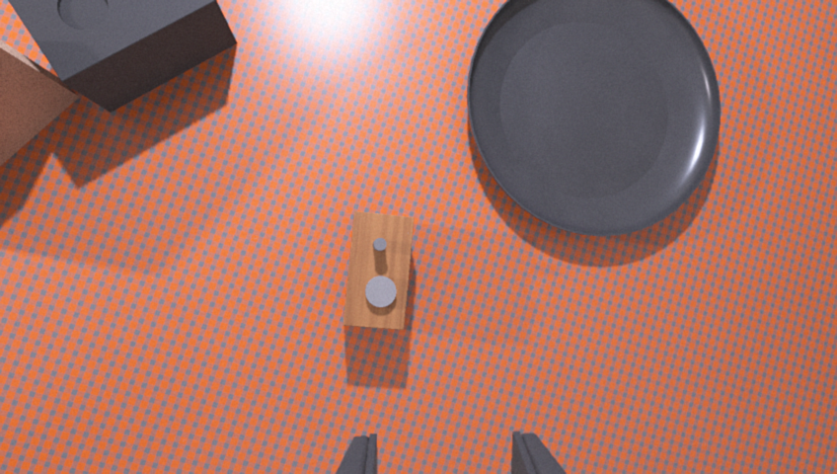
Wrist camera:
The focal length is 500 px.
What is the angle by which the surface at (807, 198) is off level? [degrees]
0
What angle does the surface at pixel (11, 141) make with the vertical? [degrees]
0
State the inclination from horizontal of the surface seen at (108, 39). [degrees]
0
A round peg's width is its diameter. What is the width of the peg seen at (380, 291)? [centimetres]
2
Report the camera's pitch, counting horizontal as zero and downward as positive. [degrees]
81
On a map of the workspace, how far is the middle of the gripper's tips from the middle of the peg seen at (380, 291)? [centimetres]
4
